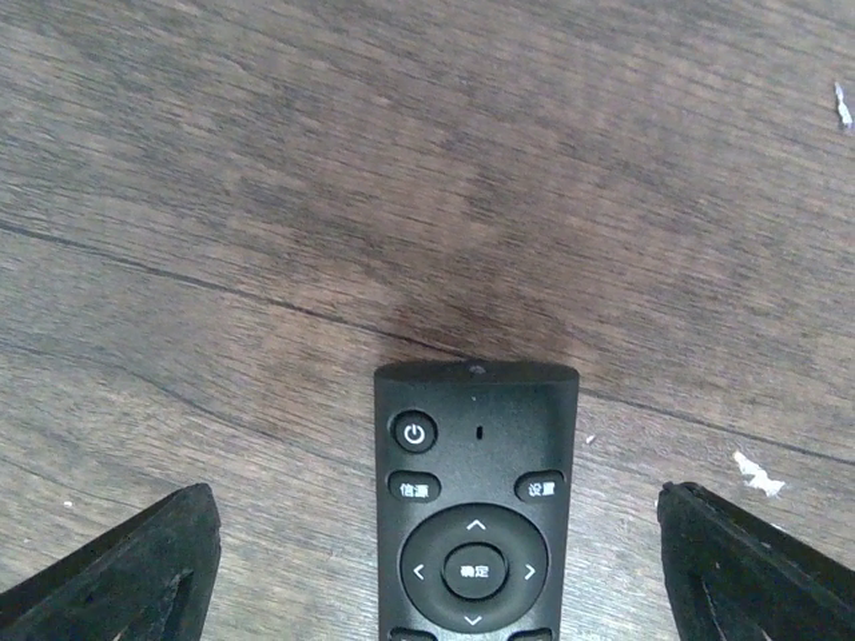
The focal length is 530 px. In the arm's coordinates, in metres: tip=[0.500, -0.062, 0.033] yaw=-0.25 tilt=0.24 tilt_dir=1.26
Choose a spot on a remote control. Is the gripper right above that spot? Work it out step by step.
Remote control: pixel (473, 434)
Going straight down, the gripper lands at: (435, 501)
Offset right in the picture ≈ 0.008 m
Offset up in the picture ≈ 0.014 m
Picture right, in the arm's axes = (cos(yaw), sin(yaw)) = (cos(-0.25), sin(-0.25)) = (0.969, -0.247)
Picture up, in the arm's axes = (-sin(yaw), cos(yaw)) = (0.247, 0.969)
Move = offset right · picture right + offset up · picture up = 0.008 · (0.969, -0.247) + 0.014 · (0.247, 0.969) = (0.011, 0.012) m
Goal = tip + move = (0.500, -0.062) + (0.011, 0.012) = (0.511, -0.050) m
Distance to move = √(0.011² + 0.012²) = 0.016 m
Lined up (within 0.02 m)? 0.016 < 0.02, so yes
